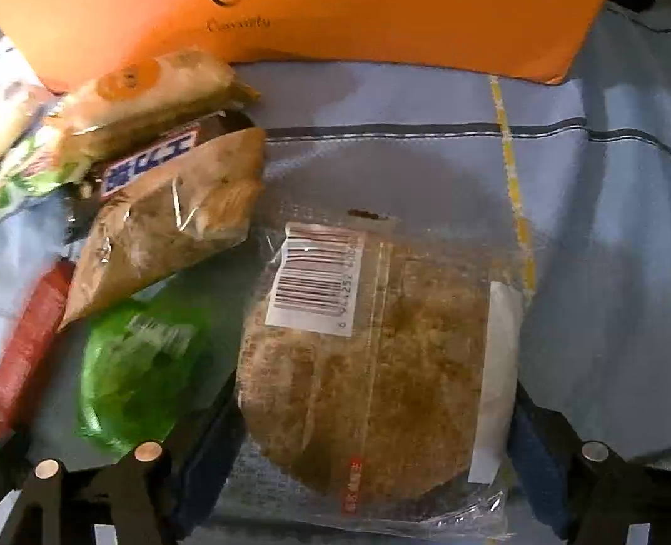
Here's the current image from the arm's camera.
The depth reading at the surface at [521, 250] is 140 millimeters.
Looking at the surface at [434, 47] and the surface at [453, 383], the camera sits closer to the surface at [453, 383].
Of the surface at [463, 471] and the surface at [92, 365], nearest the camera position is the surface at [463, 471].
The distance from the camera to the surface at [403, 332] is 98 millimeters.
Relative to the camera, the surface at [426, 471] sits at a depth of 88 millimeters.
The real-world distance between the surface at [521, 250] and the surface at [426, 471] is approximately 95 millimeters.
